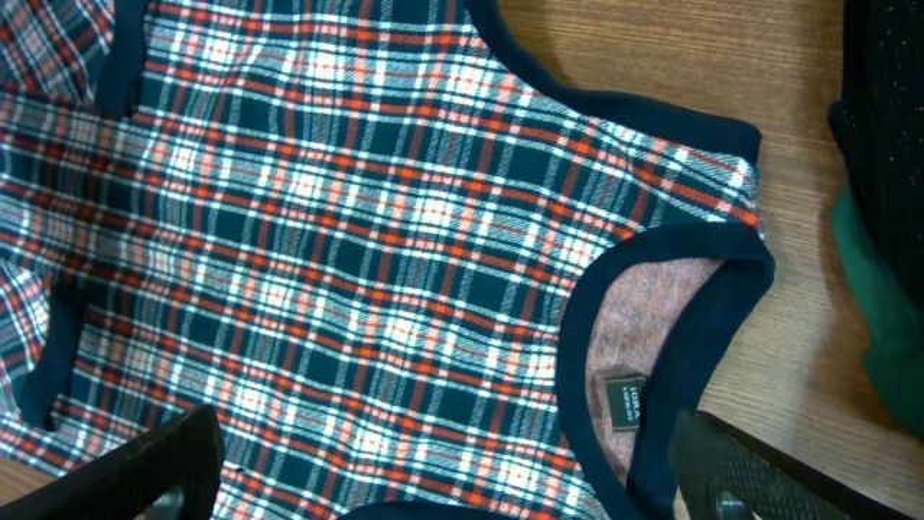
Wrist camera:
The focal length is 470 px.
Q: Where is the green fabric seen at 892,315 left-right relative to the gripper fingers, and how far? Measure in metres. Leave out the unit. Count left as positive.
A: -0.214
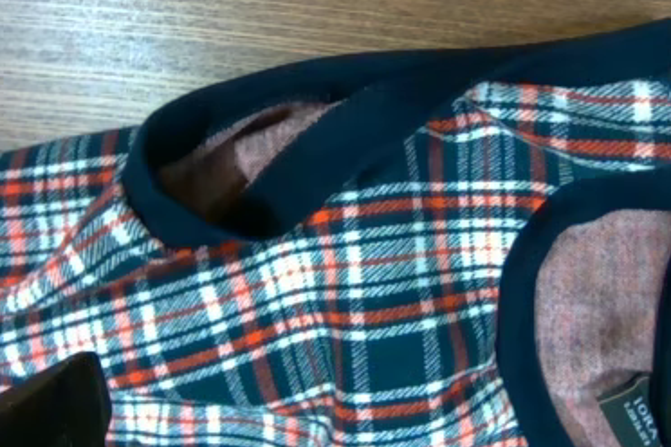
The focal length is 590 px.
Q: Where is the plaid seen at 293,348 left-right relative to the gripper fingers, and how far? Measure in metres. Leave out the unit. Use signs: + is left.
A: +0.042
